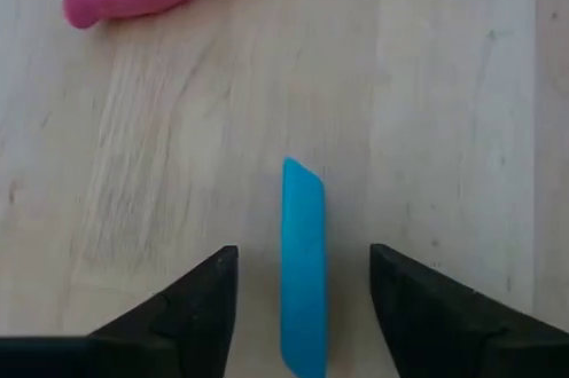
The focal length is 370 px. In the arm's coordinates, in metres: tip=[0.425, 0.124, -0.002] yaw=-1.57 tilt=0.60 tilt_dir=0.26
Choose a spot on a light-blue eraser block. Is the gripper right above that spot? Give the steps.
Light-blue eraser block: pixel (303, 189)
Spot straight below the gripper: (301, 258)
Gap right in the image ≈ 0.002 m
Gap up in the image ≈ 0.017 m
Image right, in the arm's axes = (cos(yaw), sin(yaw)) = (cos(-1.57), sin(-1.57)) = (0.001, -1.000)
Image up, in the arm's axes = (-sin(yaw), cos(yaw)) = (1.000, 0.001)
Move = gap right · image right + gap up · image up = 0.002 · (0.001, -1.000) + 0.017 · (1.000, 0.001) = (0.017, -0.002) m
Goal = tip + move = (0.425, 0.124) + (0.017, -0.002) = (0.442, 0.122) m
Distance to move = √(0.017² + (-0.002)²) = 0.017 m
Lined up (within 0.02 m)? 0.017 < 0.02, so yes
